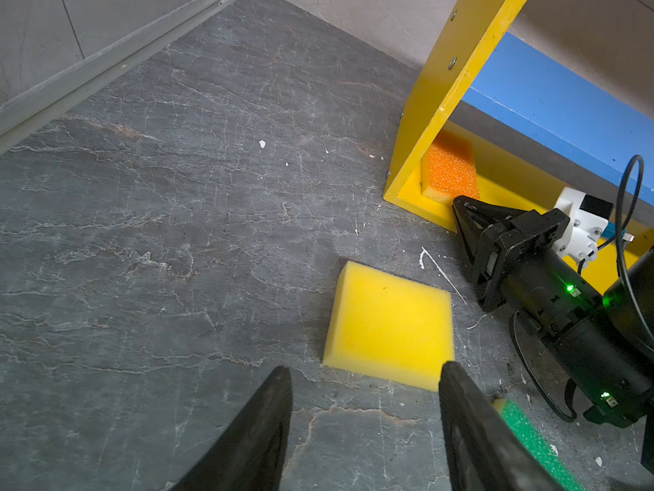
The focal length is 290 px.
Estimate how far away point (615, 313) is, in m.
0.185
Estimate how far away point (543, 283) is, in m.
0.231
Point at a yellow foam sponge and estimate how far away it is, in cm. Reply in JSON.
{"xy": [392, 328], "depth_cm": 22.0}
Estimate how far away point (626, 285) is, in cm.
17.7
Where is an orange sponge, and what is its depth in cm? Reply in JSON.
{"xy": [449, 170], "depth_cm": 35.3}
